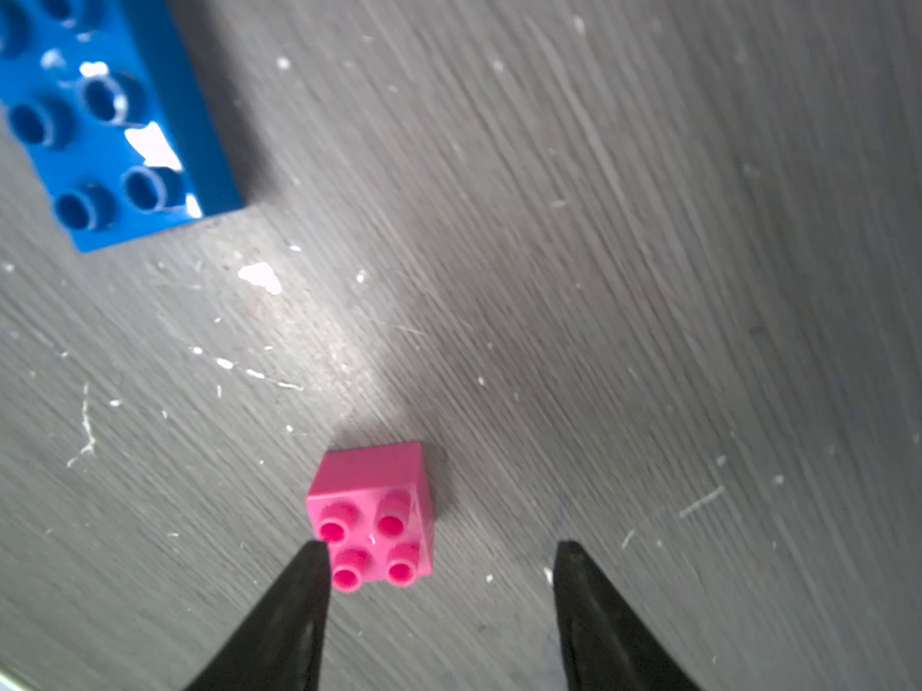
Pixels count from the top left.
Question: Is the gripper pointing at the pink brick located at column 371, row 514 tightly enough, meaning within 1 centimeter? Return a boolean.
Answer: false

Question: How far to go forward till I'm level with the pink brick located at column 371, row 514? Tell me briefly.
Answer: Approx. 1.6 centimeters.

